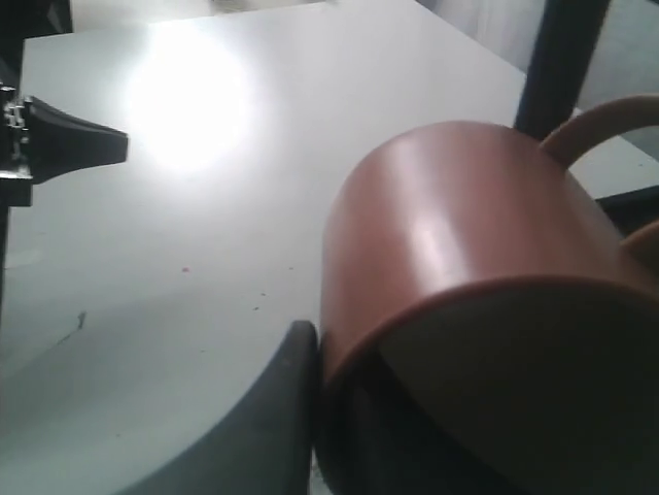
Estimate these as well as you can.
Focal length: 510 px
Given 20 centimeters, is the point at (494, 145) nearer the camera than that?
yes

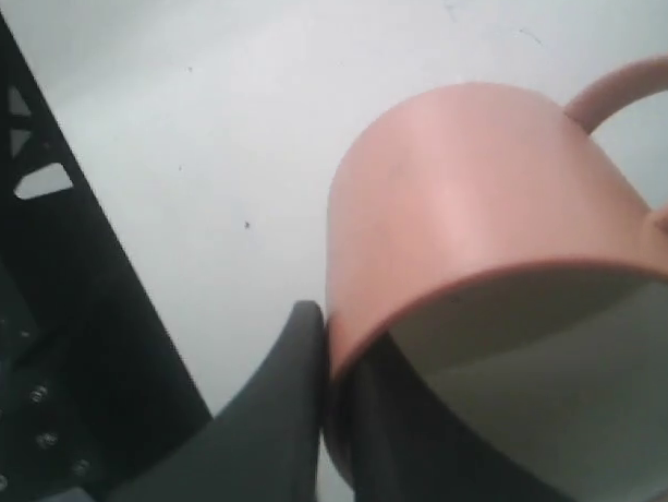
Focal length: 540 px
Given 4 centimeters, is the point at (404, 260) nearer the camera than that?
no

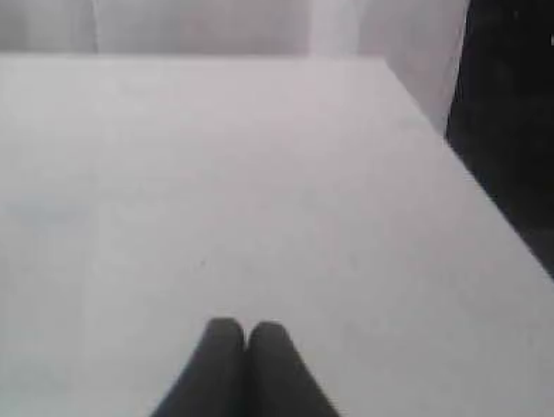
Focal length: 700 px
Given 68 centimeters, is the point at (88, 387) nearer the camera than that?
yes

